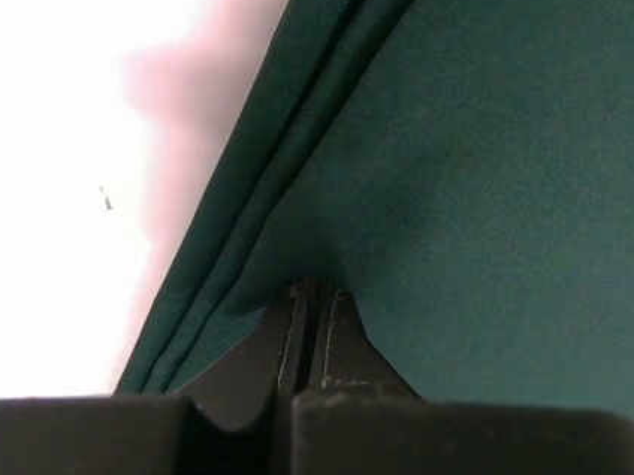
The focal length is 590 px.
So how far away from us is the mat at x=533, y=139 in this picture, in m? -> 0.132 m.
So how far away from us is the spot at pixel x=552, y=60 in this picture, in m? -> 0.118 m.
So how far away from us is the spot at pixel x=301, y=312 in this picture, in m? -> 0.122 m.
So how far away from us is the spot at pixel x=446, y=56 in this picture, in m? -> 0.112 m.
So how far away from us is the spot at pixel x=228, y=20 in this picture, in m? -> 0.102 m.
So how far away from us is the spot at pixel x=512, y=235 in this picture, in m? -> 0.151 m.
